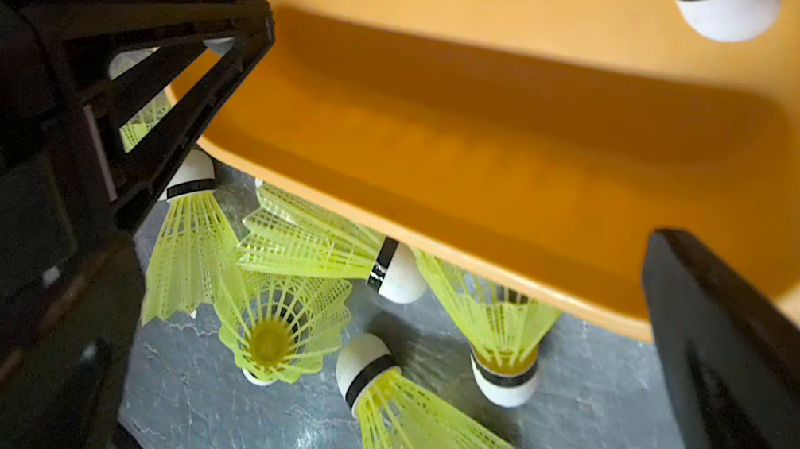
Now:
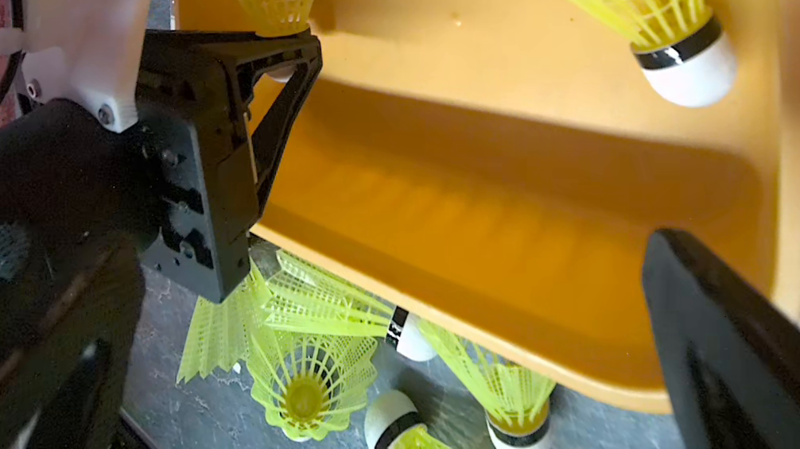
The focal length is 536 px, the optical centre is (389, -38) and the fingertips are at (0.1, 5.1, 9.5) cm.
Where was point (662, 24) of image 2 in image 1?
out of view
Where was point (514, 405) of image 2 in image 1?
[512, 344]
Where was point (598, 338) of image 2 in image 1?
[609, 271]
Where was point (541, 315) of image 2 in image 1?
[556, 249]
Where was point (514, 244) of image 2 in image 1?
[517, 183]
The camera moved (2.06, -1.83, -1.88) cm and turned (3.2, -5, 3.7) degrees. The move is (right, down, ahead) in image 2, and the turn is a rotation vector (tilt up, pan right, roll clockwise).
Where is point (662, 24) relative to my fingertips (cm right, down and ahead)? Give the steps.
In image 1: out of view, so can't triangulate
Depth: about 15.8 cm
Right of the camera = (x - centre x) * depth / focal length = (662 - 389) * 15.8 / 536 = 8.0 cm
Down from the camera = (y - centre y) * depth / focal length = (24 - (-38)) * 15.8 / 536 = 1.8 cm
Offset = (right, down, depth) - fingertips = (8.0, 1.8, 15.8) - (0.1, 5.1, 9.5) = (7.9, -3.3, 6.3) cm
Would closing now pinch that exact spot? no
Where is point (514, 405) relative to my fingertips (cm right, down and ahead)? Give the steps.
In image 1: (512, 344)
Lens distortion: small
Without the rotation = (512, 344) rotated by (-3.2, 5, -3.7) degrees = (596, 391)
Shift in x = 596 - 514 = 82 px
Pixels from centre = 596 - 389 = 207 px
Depth = (focal length * move right - pixels from centre * move ahead) / shift = (536 * 2.06 - 207 * (-1.88)) / 82 = (1104.16 - (-389.16)) / 82 = 1493.32 / 82 = 18.2 cm
Right of the camera: about 4.2 cm
Down from the camera: about 14.1 cm
Offset = (right, down, depth) - fingertips = (4.2, 14.1, 18.2) - (0.1, 5.1, 9.5) = (4.1, 9.0, 8.7) cm
Would closing now pinch that exact spot? no
